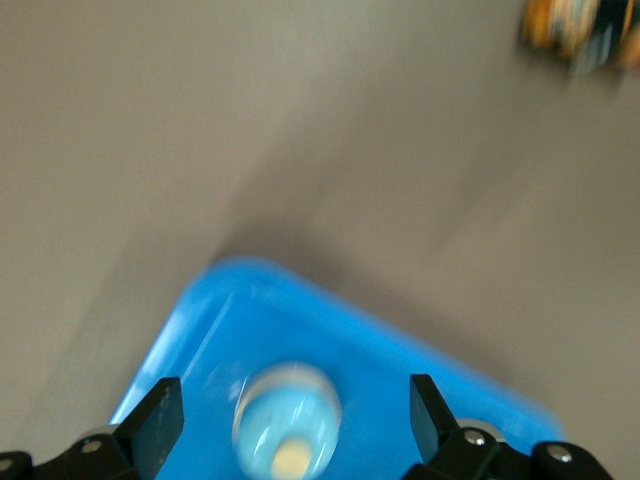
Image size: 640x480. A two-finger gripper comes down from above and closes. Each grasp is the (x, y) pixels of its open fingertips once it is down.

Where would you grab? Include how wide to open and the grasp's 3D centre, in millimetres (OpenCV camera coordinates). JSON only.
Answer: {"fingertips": [[360, 352], [374, 289]], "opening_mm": 40, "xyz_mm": [27, 48, 233]}

